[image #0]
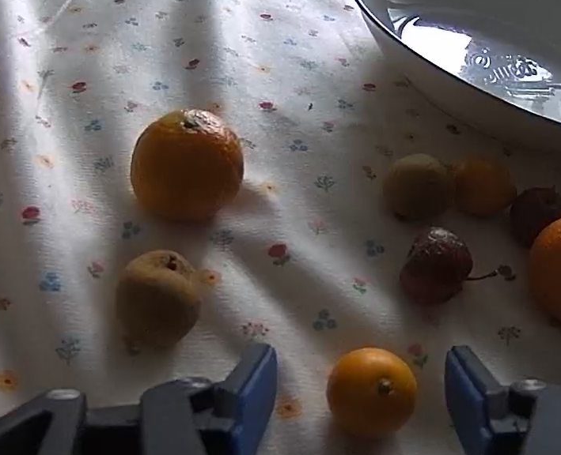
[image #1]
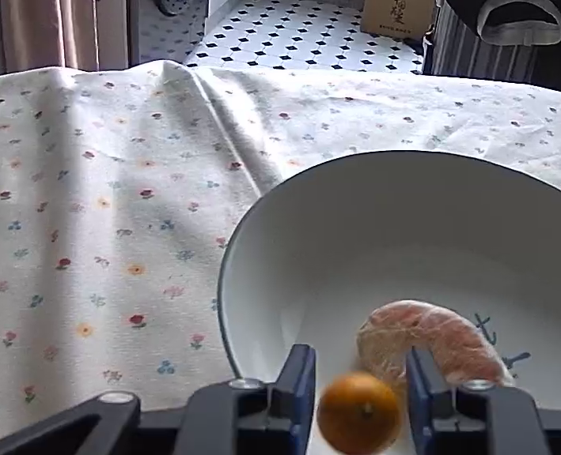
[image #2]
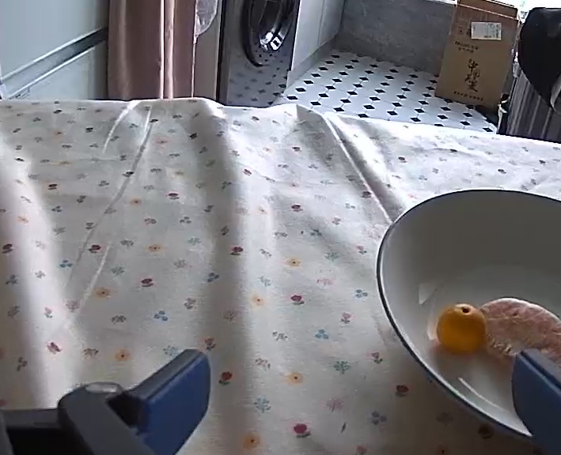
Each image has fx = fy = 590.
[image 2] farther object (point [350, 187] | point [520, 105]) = point [520, 105]
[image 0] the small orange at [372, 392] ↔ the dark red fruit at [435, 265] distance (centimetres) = 5.1
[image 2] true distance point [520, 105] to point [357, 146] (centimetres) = 90.6
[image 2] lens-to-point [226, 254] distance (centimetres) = 32.6
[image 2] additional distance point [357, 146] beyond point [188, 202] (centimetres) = 7.5
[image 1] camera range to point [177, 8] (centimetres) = 172.4
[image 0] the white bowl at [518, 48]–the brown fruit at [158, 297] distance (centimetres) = 26.9
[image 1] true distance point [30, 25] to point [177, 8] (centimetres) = 79.2
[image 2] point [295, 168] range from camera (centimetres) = 42.1
